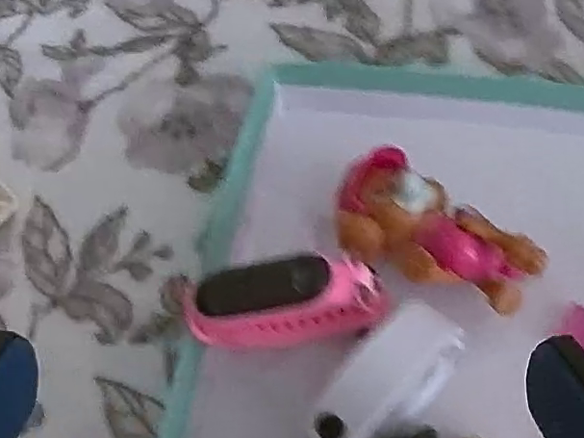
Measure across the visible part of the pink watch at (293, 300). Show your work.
Actual span ~ 6.4 cm
Edges: (186, 322), (380, 283)
Span in pixels = sqrt((380 - 186)**2 + (322 - 283)**2) = 198 px
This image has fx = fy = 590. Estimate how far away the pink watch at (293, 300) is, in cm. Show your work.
Depth = focal length * actual span / span in pixels = 590 * 6.4 / 198 = 19.1 cm
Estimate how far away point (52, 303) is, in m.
0.24
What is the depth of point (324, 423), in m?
0.17
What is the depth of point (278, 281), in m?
0.18
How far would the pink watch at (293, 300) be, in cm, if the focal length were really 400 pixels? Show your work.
Depth = focal length * actual span / span in pixels = 400 * 6.4 / 198 = 12.9 cm
